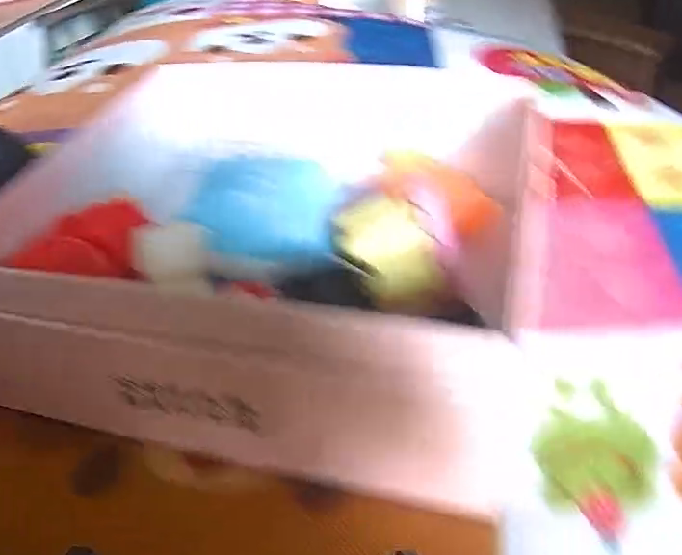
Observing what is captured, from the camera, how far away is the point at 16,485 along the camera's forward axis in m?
0.227

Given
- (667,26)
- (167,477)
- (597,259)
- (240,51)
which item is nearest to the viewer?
(167,477)

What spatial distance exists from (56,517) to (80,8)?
243.4cm

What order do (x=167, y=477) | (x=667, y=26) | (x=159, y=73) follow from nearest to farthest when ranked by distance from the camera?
1. (x=167, y=477)
2. (x=159, y=73)
3. (x=667, y=26)

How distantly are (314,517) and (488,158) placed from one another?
20.0cm

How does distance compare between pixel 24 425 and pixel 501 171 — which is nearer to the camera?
pixel 24 425

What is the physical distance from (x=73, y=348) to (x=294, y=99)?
0.187 m

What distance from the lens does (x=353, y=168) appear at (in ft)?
1.126

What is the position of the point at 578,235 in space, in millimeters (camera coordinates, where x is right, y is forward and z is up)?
(116, 338, 23)

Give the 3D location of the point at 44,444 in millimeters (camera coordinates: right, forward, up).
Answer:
(-108, 242, -60)

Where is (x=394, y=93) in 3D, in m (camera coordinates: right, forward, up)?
(0.027, 0.341, 0.089)

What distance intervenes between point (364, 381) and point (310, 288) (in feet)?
0.259

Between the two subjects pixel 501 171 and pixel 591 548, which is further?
pixel 501 171

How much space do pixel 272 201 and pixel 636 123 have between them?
272mm

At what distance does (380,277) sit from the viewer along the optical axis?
0.263 m

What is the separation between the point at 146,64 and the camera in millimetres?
532

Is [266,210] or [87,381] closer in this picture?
[87,381]

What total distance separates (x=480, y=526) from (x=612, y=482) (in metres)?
0.050

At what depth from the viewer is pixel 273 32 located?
1.872 feet

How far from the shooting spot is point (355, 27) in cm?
57.9

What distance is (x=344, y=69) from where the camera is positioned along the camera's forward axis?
34.6 centimetres

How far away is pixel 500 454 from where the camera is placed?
193 mm

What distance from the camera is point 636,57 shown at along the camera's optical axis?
5.377 ft
